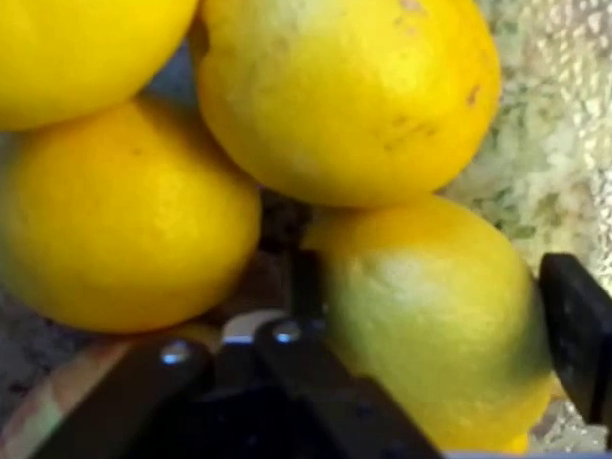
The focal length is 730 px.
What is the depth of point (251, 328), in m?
0.138
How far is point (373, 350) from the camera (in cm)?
15.2
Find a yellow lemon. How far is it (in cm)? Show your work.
Pixel: (348, 57)
Opposite edges: (202, 5), (487, 130)
Apparent span = √((487 - 202)² + (130 - 5)²) = 311 px
True span ≈ 6.0 cm
Distance from the camera = focal length · true span / apparent span = 730 · 6.0 / 311 = 14.1 cm
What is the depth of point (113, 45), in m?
0.120
